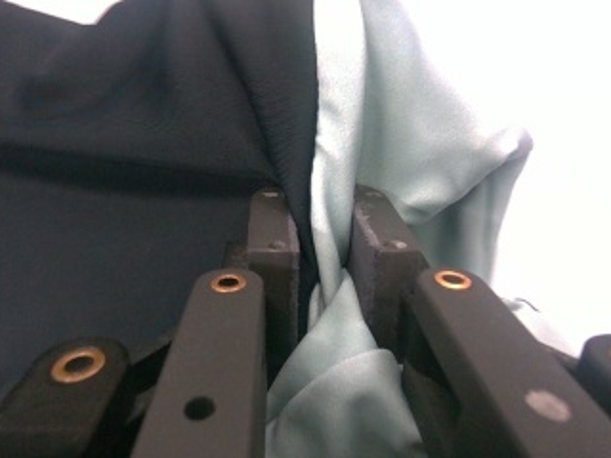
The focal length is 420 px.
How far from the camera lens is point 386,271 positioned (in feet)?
0.273

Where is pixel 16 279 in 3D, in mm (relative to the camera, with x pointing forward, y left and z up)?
(154, 111, -20)

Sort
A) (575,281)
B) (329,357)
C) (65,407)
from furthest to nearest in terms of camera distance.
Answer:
1. (575,281)
2. (329,357)
3. (65,407)

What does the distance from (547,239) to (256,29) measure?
11.9 centimetres

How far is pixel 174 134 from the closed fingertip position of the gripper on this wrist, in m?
0.066

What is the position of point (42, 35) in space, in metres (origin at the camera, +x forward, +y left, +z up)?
(0.165, 0.108, 0.080)

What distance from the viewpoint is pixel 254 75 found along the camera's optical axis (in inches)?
4.49

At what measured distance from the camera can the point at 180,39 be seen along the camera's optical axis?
0.435 feet

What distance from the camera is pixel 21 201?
0.162 meters

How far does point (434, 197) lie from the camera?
0.372 ft

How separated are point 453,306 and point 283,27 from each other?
85 millimetres

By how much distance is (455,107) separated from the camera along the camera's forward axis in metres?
0.107

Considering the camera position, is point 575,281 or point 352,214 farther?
point 575,281

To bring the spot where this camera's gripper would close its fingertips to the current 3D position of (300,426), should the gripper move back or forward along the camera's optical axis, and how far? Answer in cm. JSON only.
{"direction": "back", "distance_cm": 3.2}

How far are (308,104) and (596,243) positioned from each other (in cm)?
11.2

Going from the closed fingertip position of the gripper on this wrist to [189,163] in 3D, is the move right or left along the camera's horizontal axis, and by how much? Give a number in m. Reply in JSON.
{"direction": "left", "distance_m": 0.043}

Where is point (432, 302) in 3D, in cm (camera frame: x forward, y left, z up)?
(7.1, -2.1, -1.2)

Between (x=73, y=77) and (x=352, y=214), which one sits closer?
(x=352, y=214)

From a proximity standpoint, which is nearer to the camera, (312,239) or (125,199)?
(312,239)

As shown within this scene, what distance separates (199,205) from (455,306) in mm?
101

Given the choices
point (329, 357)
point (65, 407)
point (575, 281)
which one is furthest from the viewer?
point (575, 281)

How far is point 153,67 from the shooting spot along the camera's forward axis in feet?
0.466

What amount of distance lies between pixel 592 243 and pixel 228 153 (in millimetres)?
128

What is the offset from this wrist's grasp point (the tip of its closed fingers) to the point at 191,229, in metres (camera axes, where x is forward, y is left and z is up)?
(0.029, 0.043, 0.006)

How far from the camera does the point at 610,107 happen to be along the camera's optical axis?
0.535 feet

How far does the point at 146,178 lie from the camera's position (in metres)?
0.149
